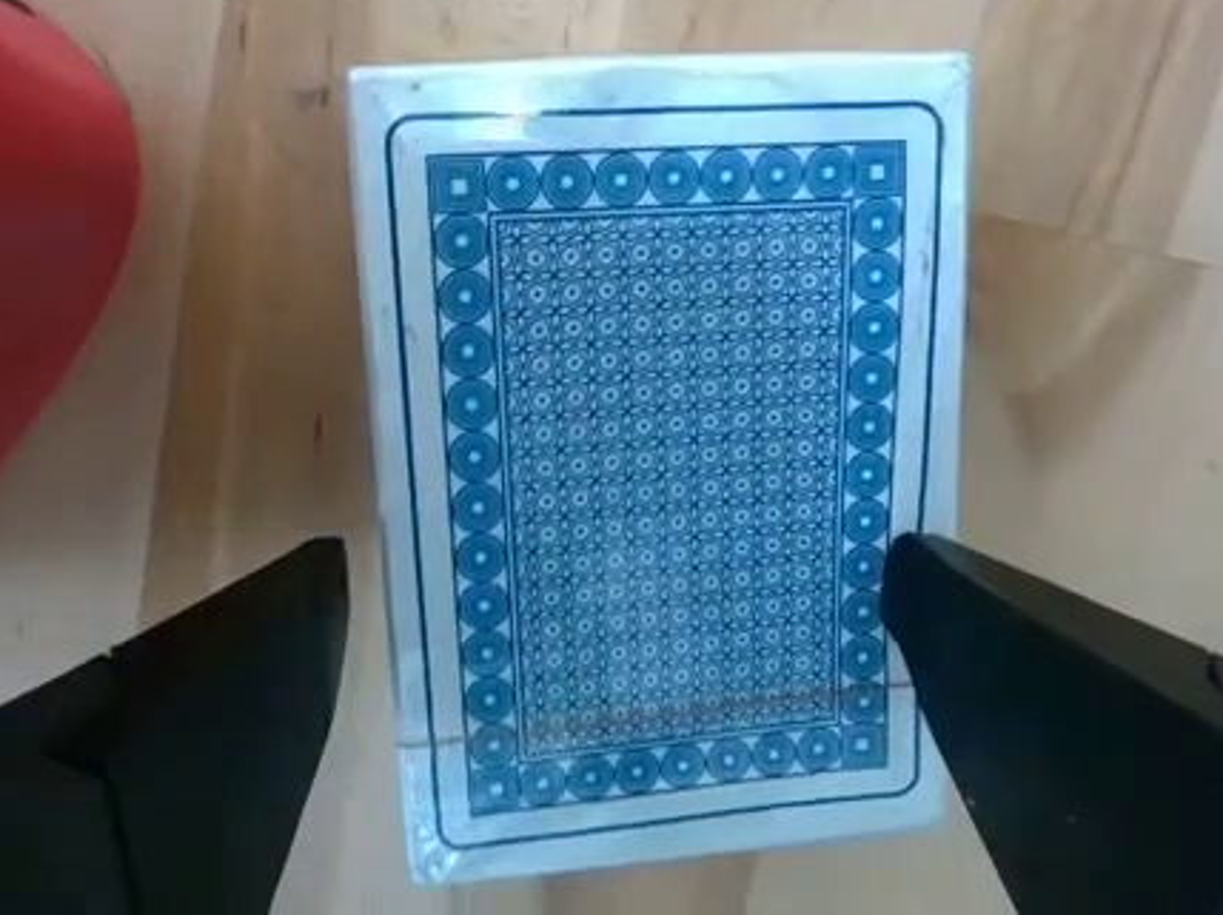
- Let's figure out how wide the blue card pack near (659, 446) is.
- 0.063 m
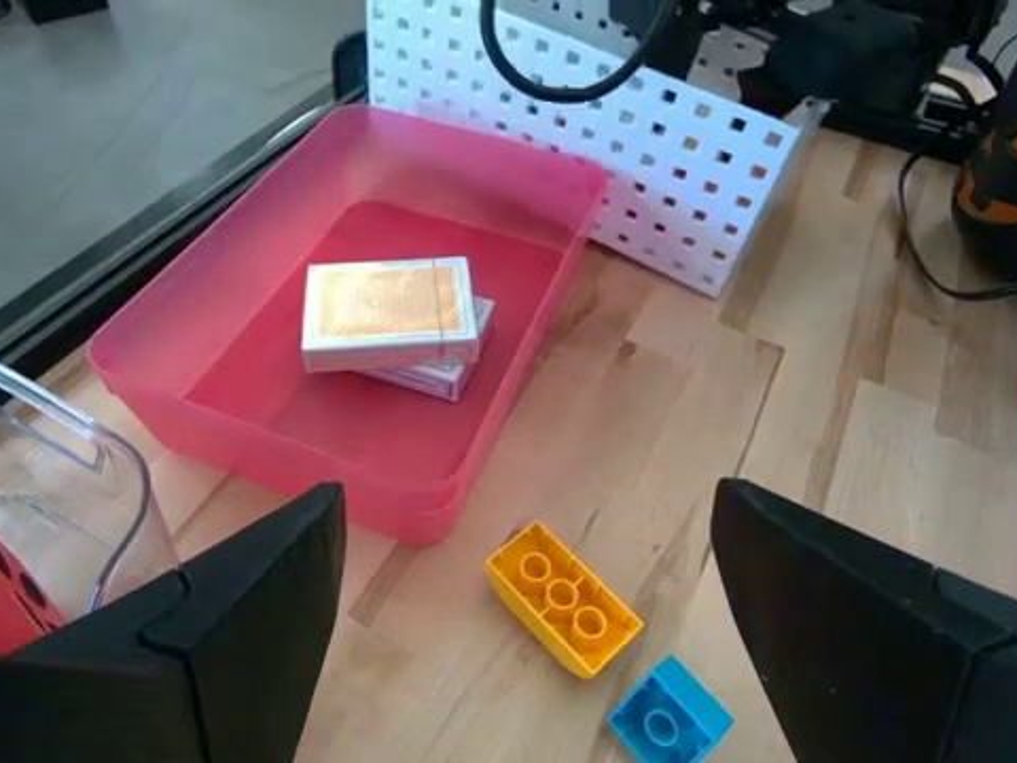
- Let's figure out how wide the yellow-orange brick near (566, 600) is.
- 0.038 m
